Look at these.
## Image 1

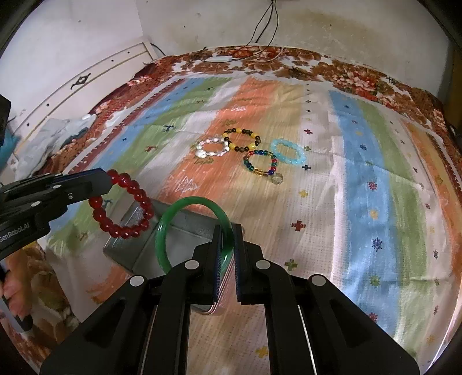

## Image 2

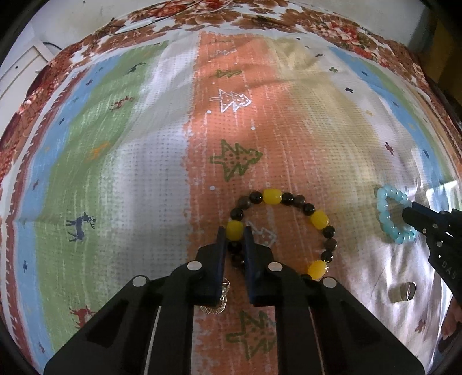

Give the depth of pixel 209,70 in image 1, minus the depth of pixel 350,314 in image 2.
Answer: 673mm
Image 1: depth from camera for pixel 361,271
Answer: approximately 175mm
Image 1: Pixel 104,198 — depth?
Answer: approximately 292mm
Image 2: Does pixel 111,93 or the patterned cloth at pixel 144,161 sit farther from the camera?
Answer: pixel 111,93
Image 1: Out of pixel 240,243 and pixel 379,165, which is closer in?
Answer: pixel 240,243
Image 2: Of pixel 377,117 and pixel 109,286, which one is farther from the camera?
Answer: pixel 377,117
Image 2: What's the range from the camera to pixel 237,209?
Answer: approximately 125mm
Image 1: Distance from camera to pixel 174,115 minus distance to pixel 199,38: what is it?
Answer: approximately -356mm
